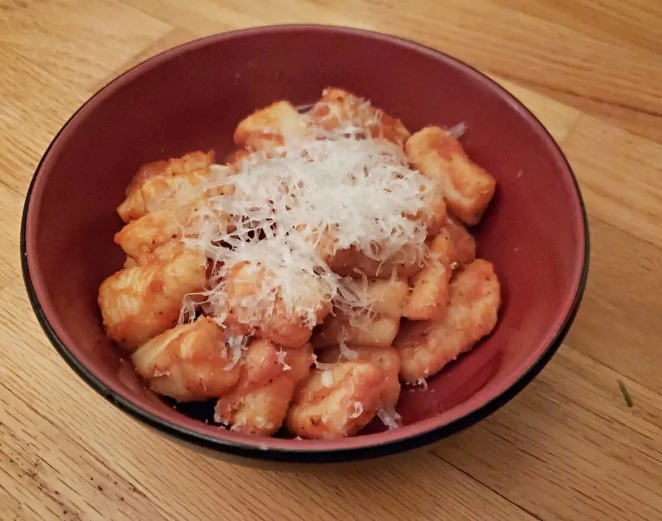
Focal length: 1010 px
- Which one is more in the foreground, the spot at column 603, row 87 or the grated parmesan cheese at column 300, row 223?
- the grated parmesan cheese at column 300, row 223
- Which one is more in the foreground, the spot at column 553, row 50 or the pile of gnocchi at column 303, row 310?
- the pile of gnocchi at column 303, row 310
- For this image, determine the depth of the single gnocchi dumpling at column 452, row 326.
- 11.3in
